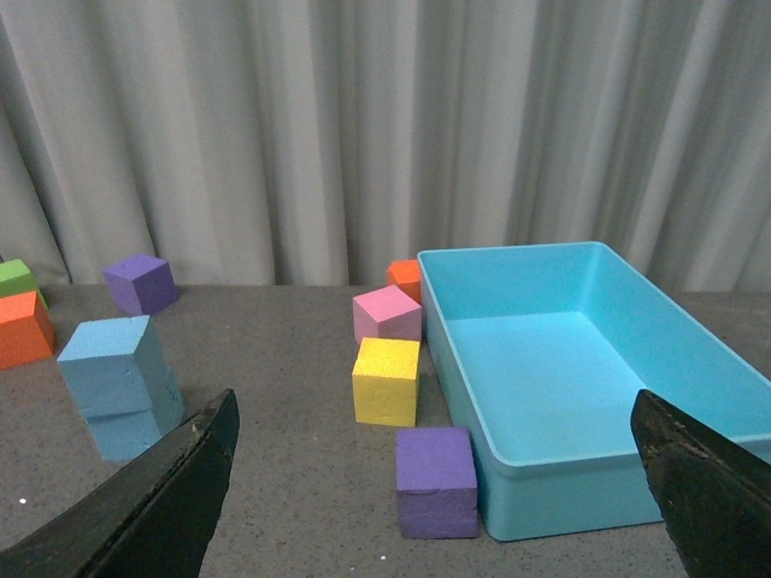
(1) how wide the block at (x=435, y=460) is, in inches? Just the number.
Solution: 2.2
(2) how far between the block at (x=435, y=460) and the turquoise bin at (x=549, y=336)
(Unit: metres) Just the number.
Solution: 0.296
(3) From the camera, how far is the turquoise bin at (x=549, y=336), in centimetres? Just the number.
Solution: 59.5
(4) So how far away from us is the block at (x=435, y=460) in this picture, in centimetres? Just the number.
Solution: 36.1
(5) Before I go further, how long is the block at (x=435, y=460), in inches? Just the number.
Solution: 3.2
